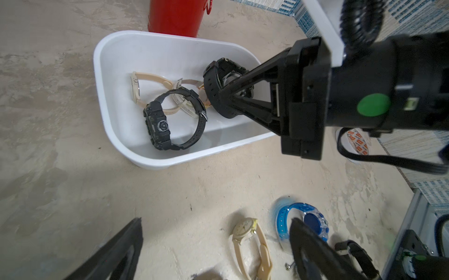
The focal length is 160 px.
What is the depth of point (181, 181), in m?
0.204
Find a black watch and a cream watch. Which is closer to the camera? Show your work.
Black watch: at (156, 123), depth ≈ 17.4 cm
Cream watch: at (247, 228), depth ≈ 19.4 cm
Comparison: 17.4 < 19.4
Answer: black watch
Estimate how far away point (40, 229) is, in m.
0.140
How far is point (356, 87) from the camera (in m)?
0.099
